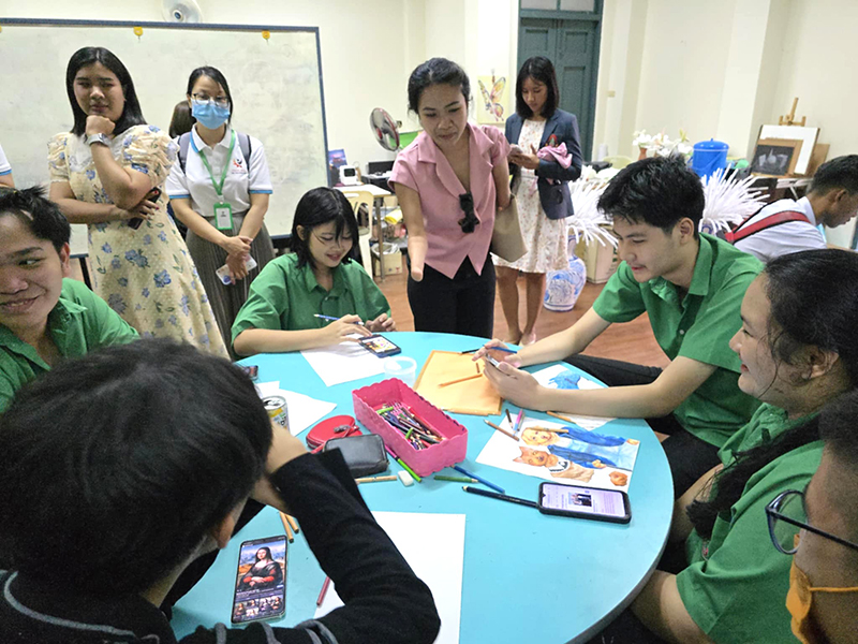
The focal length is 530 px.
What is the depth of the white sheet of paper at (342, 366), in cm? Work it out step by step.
Edges: (316, 374), (382, 360)
Real size across the view ≈ 19.1 cm
Apparent size = √((382 − 316)² + (374 − 360)²) = 67 px
Distance = focal length × real size ÷ apparent size = 530 × 19.1 ÷ 67 = 151.1 cm
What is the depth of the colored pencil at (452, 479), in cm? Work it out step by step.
Edges: (433, 477), (476, 480)
Real size across the view ≈ 8.2 cm
Apparent size = √((476 − 433)² + (480 − 477)²) = 43 px
Distance = focal length × real size ÷ apparent size = 530 × 8.2 ÷ 43 = 101.1 cm
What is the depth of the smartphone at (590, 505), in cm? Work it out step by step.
Edges: (538, 497), (630, 508)
Real size across the view ≈ 16.3 cm
Apparent size = √((630 − 538)² + (508 − 497)²) = 93 px
Distance = focal length × real size ÷ apparent size = 530 × 16.3 ÷ 93 = 92.9 cm
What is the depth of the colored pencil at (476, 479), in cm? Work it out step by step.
Edges: (453, 466), (505, 493)
Real size across the view ≈ 11.3 cm
Apparent size = √((505 − 453)² + (493 − 466)²) = 59 px
Distance = focal length × real size ÷ apparent size = 530 × 11.3 ÷ 59 = 101.5 cm
